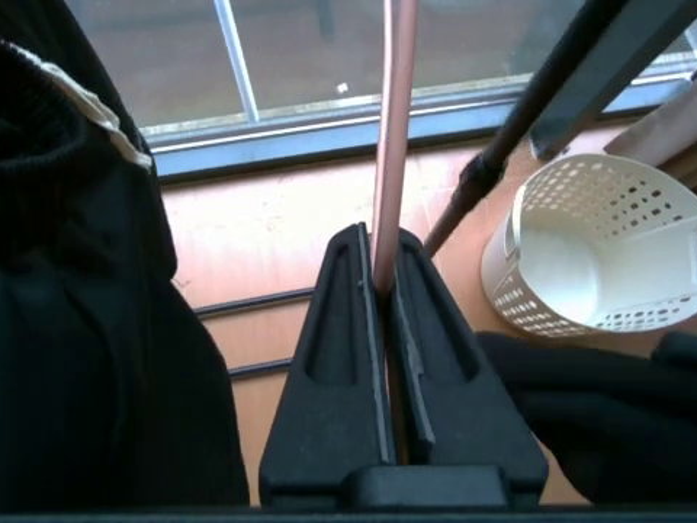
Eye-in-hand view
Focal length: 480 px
From this vantage point, how far off is pixel (530,329)? Tell me briefly.
=> Approximately 1133 millimeters.
Find the distance between pixel (598,201) and the camera. Tell me briefly.
=> Close to 1120 millimeters.
Say the depth of pixel (622,138). Tell me briefly.
=> Roughly 1206 millimeters from the viewpoint.
Range to pixel (588,118)? Tell me briefly.
=> Its depth is about 1122 millimeters.
Tell me how far into the scene pixel (275,74) sits, measured from the camera. Tell me briefly.
=> Roughly 1096 millimeters.
